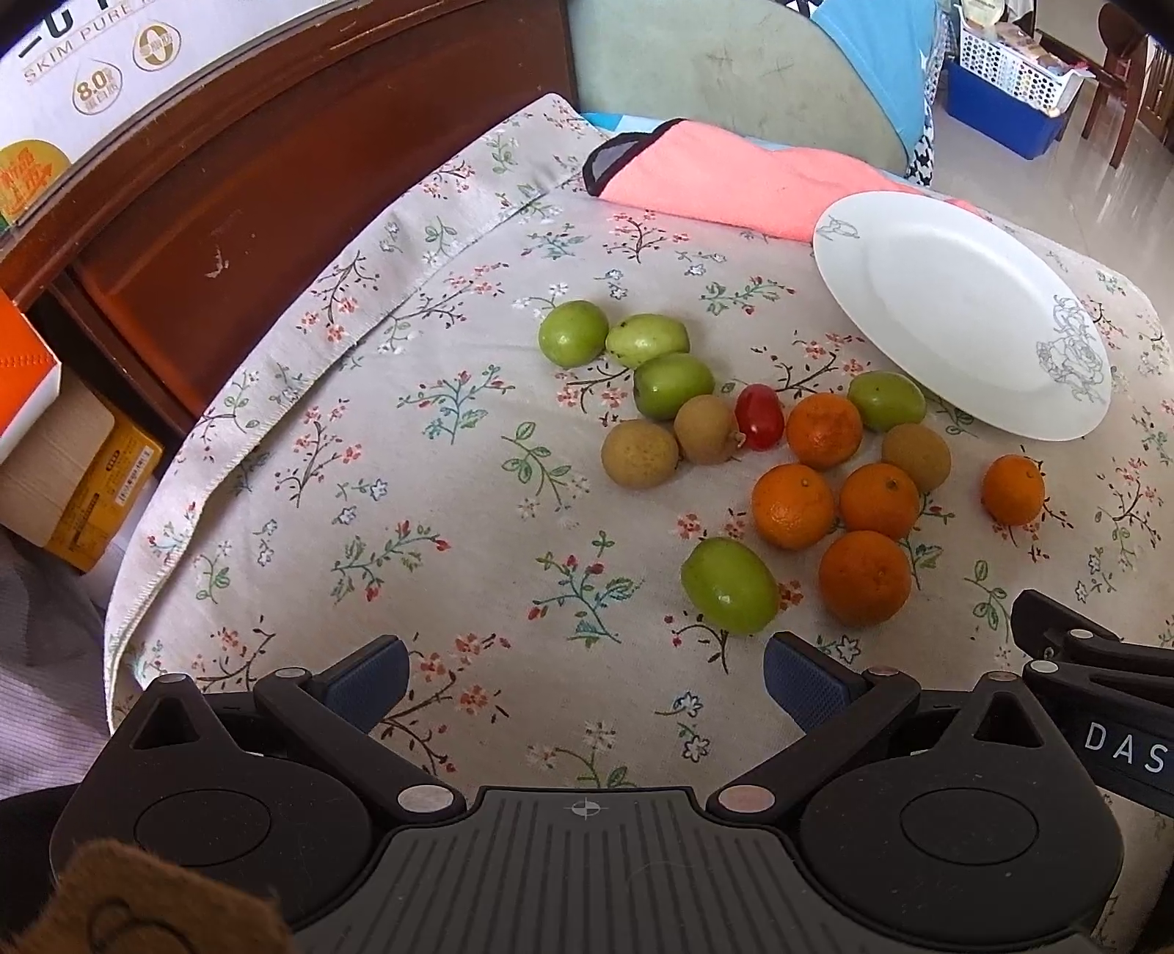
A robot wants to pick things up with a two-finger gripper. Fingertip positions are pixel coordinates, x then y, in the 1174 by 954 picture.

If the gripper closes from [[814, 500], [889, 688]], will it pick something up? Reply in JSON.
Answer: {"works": false, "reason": "blocked"}

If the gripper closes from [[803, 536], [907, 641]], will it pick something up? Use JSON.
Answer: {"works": false, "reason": "blocked"}

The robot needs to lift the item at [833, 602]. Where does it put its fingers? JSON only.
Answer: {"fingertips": [[792, 589], [916, 600]]}

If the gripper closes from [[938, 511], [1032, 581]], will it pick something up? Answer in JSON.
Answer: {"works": false, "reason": "misses"}

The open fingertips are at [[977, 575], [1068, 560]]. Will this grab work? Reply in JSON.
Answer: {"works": false, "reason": "misses"}

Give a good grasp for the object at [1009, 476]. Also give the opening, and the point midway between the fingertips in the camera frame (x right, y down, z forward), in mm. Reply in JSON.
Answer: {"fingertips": [[969, 456], [1040, 544]], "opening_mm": 53, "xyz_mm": [184, -4, 191]}

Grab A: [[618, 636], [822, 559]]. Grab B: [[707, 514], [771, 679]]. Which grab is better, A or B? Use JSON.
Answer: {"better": "B", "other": "blocked"}

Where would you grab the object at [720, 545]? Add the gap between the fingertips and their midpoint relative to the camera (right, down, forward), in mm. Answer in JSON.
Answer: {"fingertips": [[663, 528], [793, 669]], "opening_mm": 71, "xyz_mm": [49, 32, 189]}

